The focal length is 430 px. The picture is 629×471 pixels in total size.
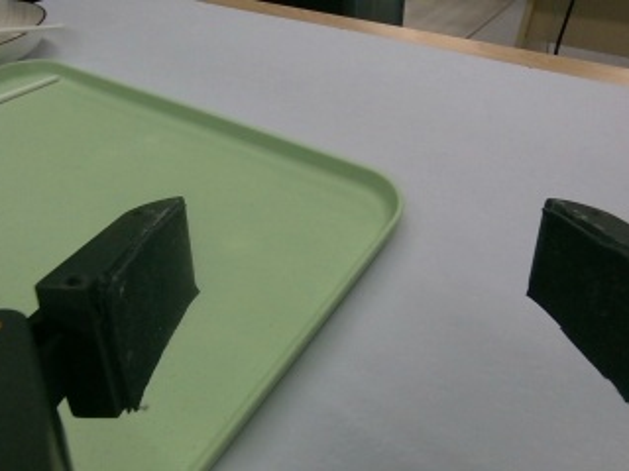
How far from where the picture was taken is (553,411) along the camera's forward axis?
15.3cm

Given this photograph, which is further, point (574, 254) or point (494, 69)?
point (494, 69)

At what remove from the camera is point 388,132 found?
304mm

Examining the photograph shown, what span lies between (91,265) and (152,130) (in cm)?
26.4

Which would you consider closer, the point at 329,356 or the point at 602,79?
the point at 329,356

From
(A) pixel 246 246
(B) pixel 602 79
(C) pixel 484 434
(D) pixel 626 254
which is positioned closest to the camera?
(D) pixel 626 254

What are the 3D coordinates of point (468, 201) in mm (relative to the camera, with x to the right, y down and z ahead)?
(90, -20, 244)

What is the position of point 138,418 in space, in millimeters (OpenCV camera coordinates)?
(-64, 68, 161)

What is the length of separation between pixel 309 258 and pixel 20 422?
0.168 metres

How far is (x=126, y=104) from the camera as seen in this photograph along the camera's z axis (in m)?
0.340

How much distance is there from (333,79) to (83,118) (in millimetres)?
201

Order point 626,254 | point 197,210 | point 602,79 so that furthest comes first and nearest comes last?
point 602,79
point 197,210
point 626,254

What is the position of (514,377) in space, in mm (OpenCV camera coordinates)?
(79, 56, 163)

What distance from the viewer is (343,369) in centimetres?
17.2

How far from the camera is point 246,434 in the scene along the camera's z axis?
0.155 meters

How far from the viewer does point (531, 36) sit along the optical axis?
1330 mm

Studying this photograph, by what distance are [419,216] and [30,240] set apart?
0.209 metres

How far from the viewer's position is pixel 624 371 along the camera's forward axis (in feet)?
0.242

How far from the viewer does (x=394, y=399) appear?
0.161 m

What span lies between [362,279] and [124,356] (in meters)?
0.145

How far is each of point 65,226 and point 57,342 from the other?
0.197 m

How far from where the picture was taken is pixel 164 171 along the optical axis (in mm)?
273

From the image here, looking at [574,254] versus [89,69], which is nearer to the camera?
[574,254]
